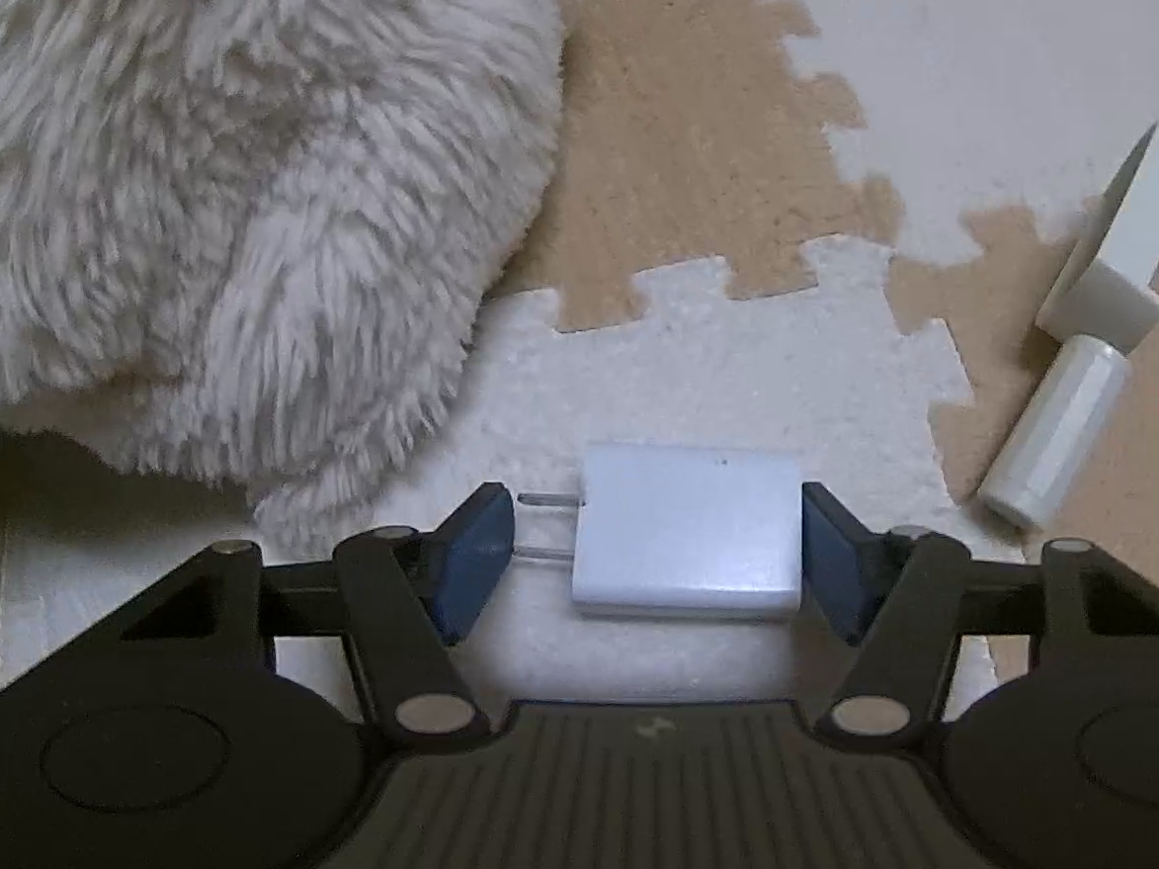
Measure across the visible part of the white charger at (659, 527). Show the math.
Actual span ~ 3.5 cm
Edges: (657, 615), (662, 446)
Span in pixels = sqrt((662 - 657)**2 + (615 - 446)**2) = 169 px
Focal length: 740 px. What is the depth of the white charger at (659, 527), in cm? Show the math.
Distance from the camera = focal length * actual span / span in pixels = 740 * 3.5 / 169 = 15.3 cm
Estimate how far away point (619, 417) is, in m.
0.18
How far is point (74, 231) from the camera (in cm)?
8.8
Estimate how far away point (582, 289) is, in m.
0.20
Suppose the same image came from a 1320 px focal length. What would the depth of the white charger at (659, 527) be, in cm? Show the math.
Distance from the camera = focal length * actual span / span in pixels = 1320 * 3.5 / 169 = 27.3 cm
